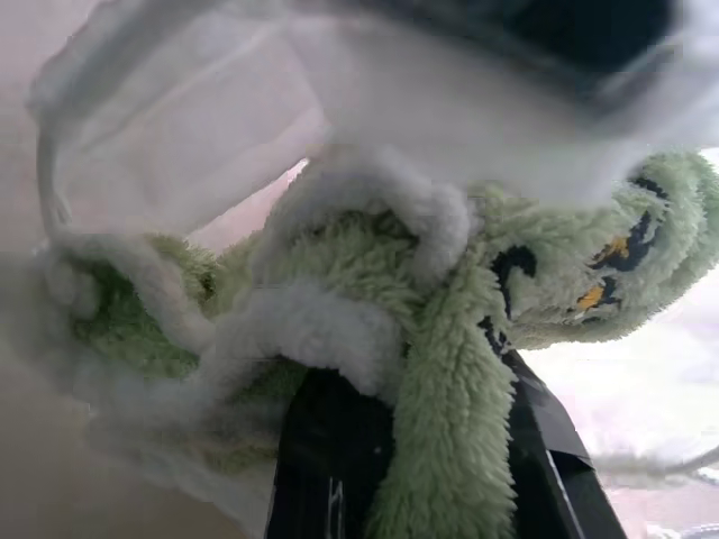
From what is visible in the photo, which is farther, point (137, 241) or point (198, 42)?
point (198, 42)

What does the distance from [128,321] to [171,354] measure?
1.5 cm

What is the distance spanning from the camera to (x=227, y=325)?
7.5 centimetres

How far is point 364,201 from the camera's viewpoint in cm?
6.3

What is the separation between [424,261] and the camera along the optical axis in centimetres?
6.1

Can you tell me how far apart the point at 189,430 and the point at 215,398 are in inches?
0.53

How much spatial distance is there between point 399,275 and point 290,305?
1.7cm

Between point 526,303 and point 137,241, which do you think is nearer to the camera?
point 526,303

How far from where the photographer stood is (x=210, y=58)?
0.514 feet

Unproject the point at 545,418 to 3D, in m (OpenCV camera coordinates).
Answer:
(0.027, 0.021, 0.062)

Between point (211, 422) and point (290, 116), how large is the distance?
4.92 inches

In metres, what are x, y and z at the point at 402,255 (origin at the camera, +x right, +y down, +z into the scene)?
(0.007, -0.002, 0.062)

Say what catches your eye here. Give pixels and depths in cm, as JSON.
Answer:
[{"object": "pale green fluffy towel", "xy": [449, 338], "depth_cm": 5.9}]

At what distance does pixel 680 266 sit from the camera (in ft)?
0.276

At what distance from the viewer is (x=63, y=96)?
0.518ft

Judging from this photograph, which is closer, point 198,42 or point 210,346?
point 210,346

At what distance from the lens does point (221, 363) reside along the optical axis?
74 mm

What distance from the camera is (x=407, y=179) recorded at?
2.47 inches
